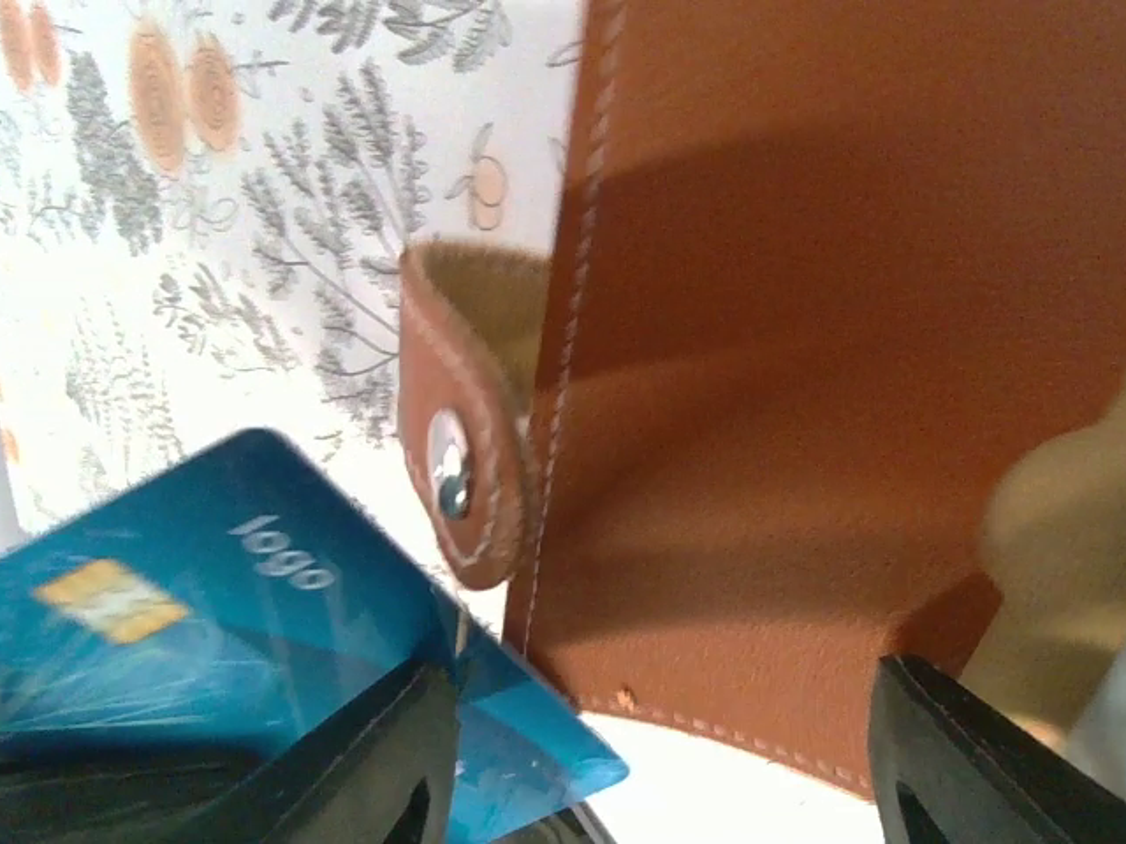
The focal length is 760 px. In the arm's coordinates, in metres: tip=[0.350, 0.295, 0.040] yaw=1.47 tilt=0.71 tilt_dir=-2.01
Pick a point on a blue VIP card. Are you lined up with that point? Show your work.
Blue VIP card: at (199, 616)
Spot straight below the gripper: (739, 649)
Error right in the image ≈ -0.031 m
Error up in the image ≈ 0.018 m
Image right, in the arm's axes = (cos(yaw), sin(yaw)) = (cos(1.47), sin(1.47)) = (0.101, 0.995)
Image up, in the arm's axes = (-sin(yaw), cos(yaw)) = (-0.995, 0.101)
Move = error right * image right + error up * image up = -0.031 * (0.101, 0.995) + 0.018 * (-0.995, 0.101) = (-0.021, -0.029) m
Target = tip + move = (0.350, 0.295) + (-0.021, -0.029) = (0.329, 0.266) m
Distance to move = sqrt((-0.021)^2 + (-0.029)^2) = 0.036 m
Lined up (within 0.02 m)? 0.036 >= 0.02, so no
